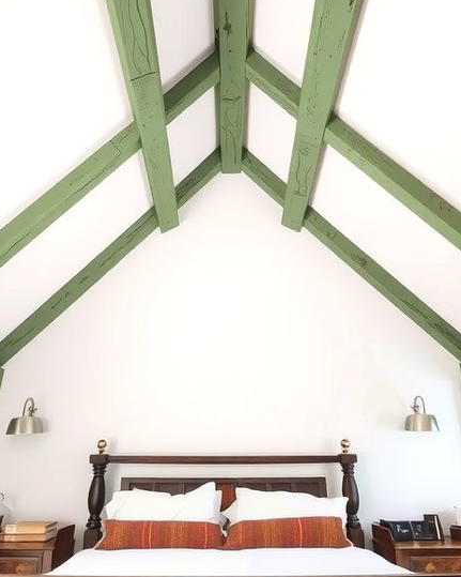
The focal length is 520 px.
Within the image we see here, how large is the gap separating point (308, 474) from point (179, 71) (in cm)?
287

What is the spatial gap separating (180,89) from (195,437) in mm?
2409

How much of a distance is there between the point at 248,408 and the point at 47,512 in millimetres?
1554

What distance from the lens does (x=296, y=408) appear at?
3.93m

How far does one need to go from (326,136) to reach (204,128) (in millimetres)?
1075

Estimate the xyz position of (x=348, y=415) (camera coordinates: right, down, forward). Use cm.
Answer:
(87, 93, 391)

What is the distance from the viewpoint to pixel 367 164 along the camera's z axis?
9.56 feet

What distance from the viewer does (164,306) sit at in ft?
13.7

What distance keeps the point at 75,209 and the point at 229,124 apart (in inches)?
50.3

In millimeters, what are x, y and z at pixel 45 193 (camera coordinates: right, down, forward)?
(-1047, -543, 2910)

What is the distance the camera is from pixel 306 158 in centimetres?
329

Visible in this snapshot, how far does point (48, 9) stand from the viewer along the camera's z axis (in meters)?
2.11

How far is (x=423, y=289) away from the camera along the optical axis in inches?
144

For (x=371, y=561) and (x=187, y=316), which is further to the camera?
(x=187, y=316)

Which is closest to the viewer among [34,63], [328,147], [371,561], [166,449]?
[34,63]

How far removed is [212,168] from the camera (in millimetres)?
4349

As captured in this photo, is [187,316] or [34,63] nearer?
[34,63]

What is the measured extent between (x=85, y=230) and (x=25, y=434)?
1500 millimetres

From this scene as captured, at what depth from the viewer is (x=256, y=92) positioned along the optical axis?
337cm

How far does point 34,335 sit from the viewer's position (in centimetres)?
399

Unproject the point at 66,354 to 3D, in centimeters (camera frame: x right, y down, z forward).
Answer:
(-125, 50, 401)

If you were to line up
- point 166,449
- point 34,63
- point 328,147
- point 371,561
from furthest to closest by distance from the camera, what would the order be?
point 166,449 > point 328,147 > point 371,561 > point 34,63

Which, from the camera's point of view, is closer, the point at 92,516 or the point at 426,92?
the point at 426,92
